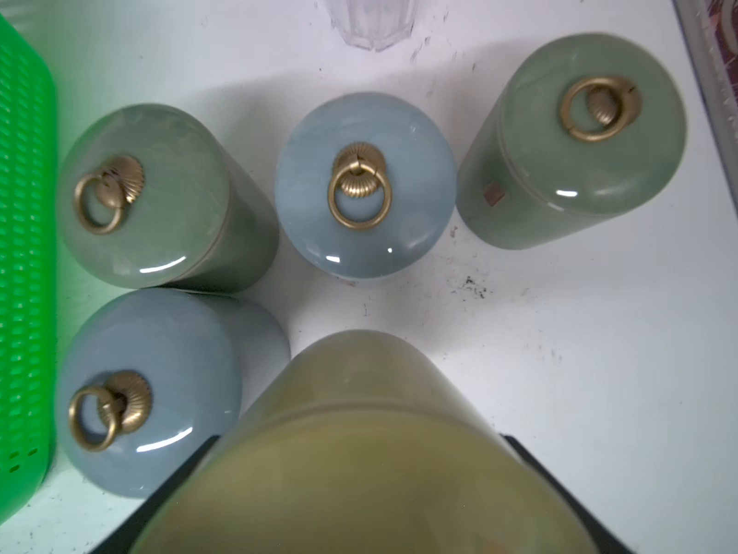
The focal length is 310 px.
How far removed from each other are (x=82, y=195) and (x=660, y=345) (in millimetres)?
332

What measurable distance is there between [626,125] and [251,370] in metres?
0.18

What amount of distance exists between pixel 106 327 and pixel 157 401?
0.04 metres

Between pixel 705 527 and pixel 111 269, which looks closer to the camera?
pixel 111 269

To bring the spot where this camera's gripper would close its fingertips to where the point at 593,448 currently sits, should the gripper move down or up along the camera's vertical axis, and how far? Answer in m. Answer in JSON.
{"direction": "down", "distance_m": 0.054}

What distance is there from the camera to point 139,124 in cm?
13.0

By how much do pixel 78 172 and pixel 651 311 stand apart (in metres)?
0.33

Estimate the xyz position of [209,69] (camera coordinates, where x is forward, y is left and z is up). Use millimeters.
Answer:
(231, 122, 148)

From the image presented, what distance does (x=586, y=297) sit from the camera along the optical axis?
0.22 meters

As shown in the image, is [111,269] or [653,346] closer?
[111,269]

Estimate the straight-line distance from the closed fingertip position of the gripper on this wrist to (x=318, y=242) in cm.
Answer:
7.3

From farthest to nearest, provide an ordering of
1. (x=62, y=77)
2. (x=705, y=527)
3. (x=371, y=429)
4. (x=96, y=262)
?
(x=62, y=77)
(x=705, y=527)
(x=96, y=262)
(x=371, y=429)

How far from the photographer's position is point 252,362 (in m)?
0.14

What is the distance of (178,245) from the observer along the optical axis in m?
0.13

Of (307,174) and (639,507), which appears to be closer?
(307,174)

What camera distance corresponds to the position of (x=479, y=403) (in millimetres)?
208

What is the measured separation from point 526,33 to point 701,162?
15.1cm

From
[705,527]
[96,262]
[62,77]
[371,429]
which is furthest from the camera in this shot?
[62,77]

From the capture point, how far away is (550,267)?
0.22 metres

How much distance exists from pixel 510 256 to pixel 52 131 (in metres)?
0.34

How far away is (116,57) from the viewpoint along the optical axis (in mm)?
230

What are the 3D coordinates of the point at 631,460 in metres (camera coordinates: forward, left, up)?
(0.206, -0.168, -0.110)

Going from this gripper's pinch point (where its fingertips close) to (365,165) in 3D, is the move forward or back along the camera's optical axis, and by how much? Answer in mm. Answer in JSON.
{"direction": "forward", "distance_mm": 24}

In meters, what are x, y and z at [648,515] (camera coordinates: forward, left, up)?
(0.203, -0.176, -0.140)

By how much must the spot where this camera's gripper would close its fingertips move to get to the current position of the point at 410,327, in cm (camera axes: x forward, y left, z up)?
(11.7, -3.1, 1.8)

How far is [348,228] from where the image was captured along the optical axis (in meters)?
0.12

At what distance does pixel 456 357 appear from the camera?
211 mm
